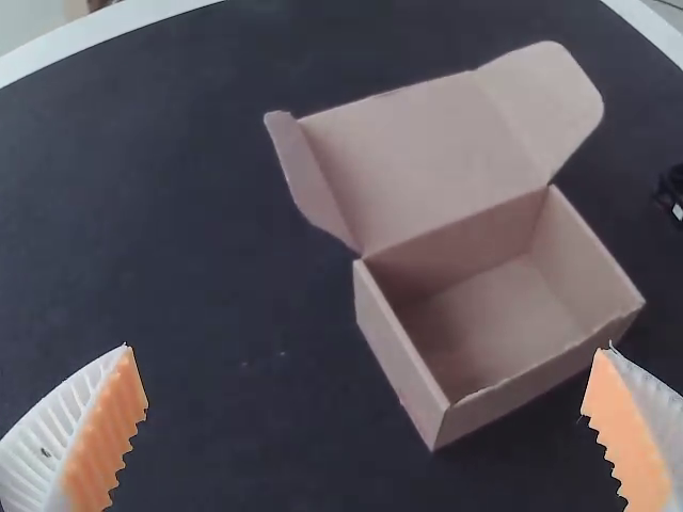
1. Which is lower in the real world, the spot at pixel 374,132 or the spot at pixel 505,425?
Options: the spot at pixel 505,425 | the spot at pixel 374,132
the spot at pixel 505,425
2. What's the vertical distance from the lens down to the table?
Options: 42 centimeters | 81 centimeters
42 centimeters
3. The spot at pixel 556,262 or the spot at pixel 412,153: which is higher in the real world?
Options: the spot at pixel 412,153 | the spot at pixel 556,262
the spot at pixel 412,153
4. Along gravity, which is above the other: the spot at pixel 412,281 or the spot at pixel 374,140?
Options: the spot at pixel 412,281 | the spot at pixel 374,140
the spot at pixel 374,140
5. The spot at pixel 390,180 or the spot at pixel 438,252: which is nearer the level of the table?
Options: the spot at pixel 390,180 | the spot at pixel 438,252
the spot at pixel 438,252
